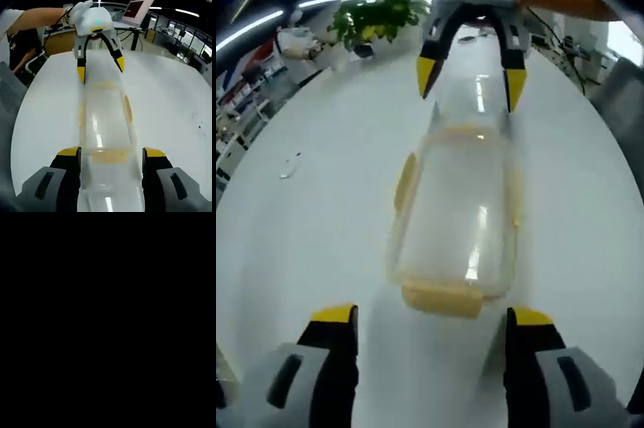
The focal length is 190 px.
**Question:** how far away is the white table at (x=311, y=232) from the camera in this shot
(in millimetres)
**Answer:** Around 199 millimetres.

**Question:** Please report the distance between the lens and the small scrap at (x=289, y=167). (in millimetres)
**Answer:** 285 millimetres.

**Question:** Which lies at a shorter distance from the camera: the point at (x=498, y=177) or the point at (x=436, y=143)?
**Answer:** The point at (x=498, y=177).

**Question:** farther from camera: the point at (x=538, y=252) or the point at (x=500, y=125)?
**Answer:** The point at (x=500, y=125) is farther.

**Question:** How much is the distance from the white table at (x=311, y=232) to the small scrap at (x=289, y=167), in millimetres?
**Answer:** About 191 millimetres apart.

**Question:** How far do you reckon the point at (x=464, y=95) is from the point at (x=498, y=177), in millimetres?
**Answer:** Approximately 190 millimetres.

